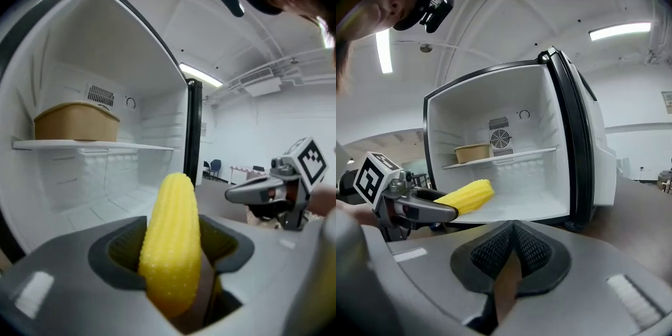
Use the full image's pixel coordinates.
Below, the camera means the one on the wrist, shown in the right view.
What is the depth value of the corn at [468, 195] (cm)? Round it. -> About 17 cm
Tell me the distance between the spot at [501, 97] and the corn at [468, 195]. Use cm. Round it. -> About 37 cm
please estimate depth for the spot at [511, 244]
Use cm. Round it. -> About 10 cm
Find which of the spot at [575, 96] and the spot at [487, 155] lies farther from the camera. -> The spot at [487, 155]
Is the gap between the camera and the spot at [459, 211] smaller than 30 cm? True or false? -> True
Please tell me the depth of the spot at [570, 152] as seen from the camera. Use cm. Round it. -> About 20 cm
If I'm looking through this camera, how far away is the spot at [501, 97] (cm)? Round it. -> About 34 cm
Depth to the spot at [579, 183], please. Use cm. Round it. -> About 18 cm
